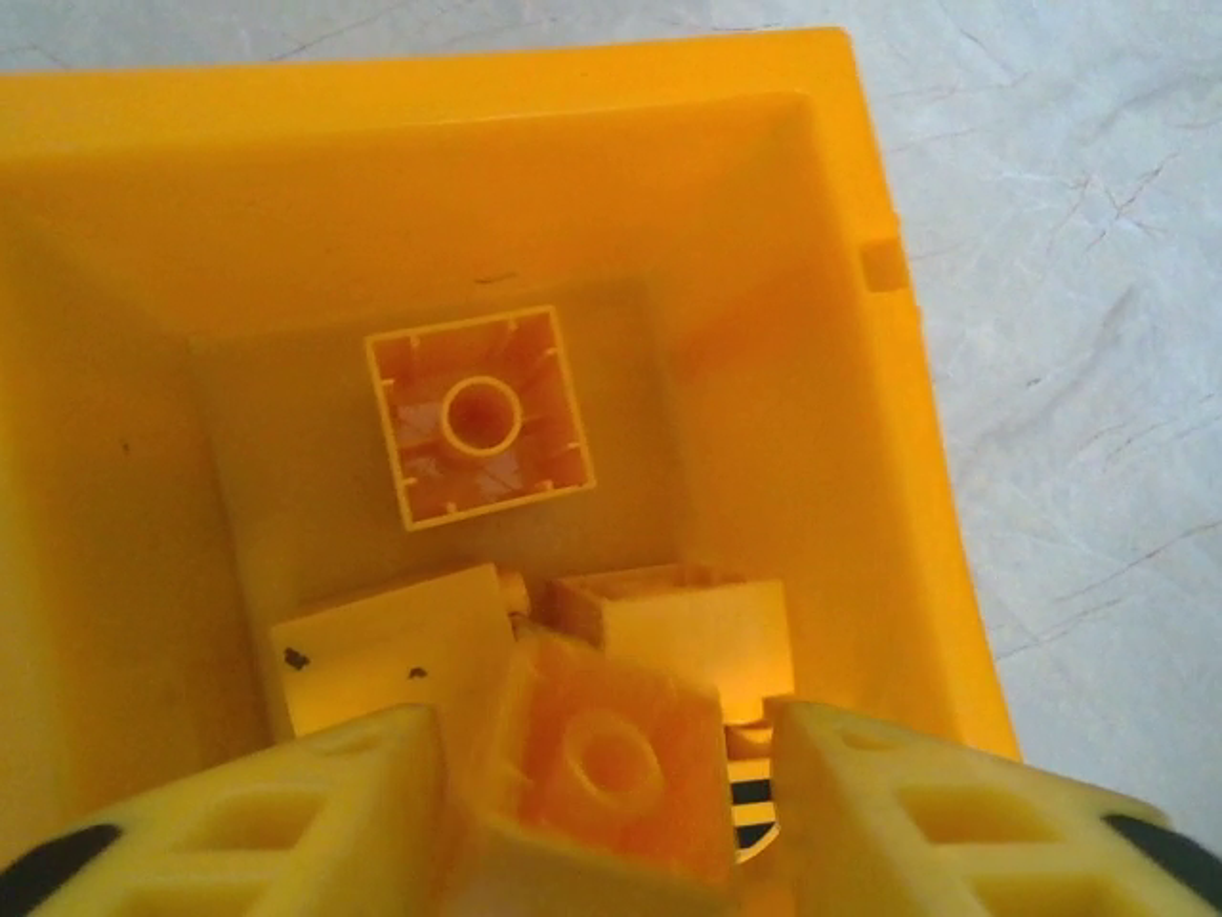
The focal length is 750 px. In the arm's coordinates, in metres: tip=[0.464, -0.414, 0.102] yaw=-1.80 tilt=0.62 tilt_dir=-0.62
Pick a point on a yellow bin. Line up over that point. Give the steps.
Yellow bin: pixel (902, 440)
Spot straight below the gripper: (606, 744)
Error right in the picture ≈ 0.044 m
Error up in the picture ≈ 0.039 m
Picture right, in the arm's axes = (cos(yaw), sin(yaw)) = (cos(-1.80), sin(-1.80)) = (-0.227, -0.974)
Picture up, in the arm's axes = (-sin(yaw), cos(yaw)) = (0.974, -0.227)
Move = error right × picture right + error up × picture up = 0.044 × (-0.227, -0.974) + 0.039 × (0.974, -0.227) = (0.028, -0.052) m
Target = tip + move = (0.464, -0.414) + (0.028, -0.052) = (0.492, -0.466) m
Distance to move = √(0.028² + (-0.052)²) = 0.059 m
Lined up to begin with (within 0.02 m)? 0.059 ≥ 0.02, so no
